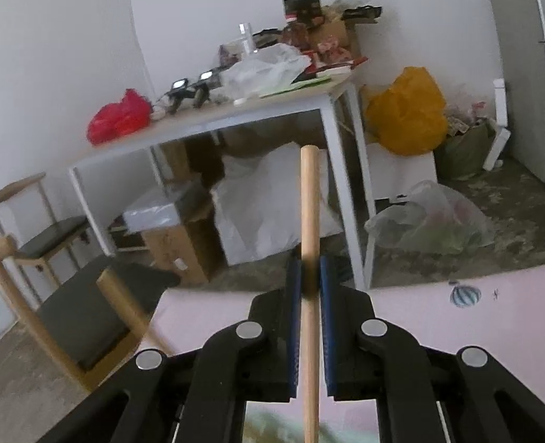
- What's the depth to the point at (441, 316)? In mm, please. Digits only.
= 337
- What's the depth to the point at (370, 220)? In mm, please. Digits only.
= 1175
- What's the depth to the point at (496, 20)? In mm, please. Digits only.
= 1256
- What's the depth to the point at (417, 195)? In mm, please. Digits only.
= 1127
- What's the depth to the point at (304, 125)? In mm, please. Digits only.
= 1771
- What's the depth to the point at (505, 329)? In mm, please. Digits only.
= 281
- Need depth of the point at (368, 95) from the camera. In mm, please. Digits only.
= 1549
